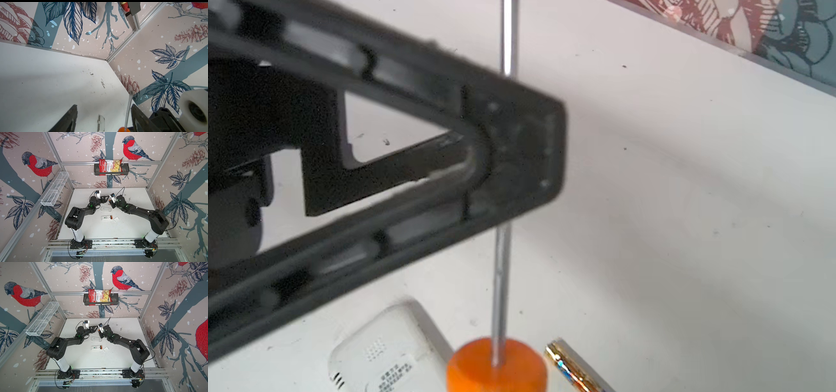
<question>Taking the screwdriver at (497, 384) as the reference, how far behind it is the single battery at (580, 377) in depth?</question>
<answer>16.3 cm</answer>
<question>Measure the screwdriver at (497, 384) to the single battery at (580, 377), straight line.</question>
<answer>17.8 cm</answer>
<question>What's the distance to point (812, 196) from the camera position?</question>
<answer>31.7 cm</answer>
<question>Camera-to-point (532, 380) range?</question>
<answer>8.3 cm</answer>
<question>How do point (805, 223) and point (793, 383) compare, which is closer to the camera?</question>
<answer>point (793, 383)</answer>
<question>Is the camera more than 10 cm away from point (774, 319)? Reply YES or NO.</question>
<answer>YES</answer>
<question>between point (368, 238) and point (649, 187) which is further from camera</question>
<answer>point (649, 187)</answer>
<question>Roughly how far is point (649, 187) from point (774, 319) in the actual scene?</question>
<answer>10.8 cm</answer>
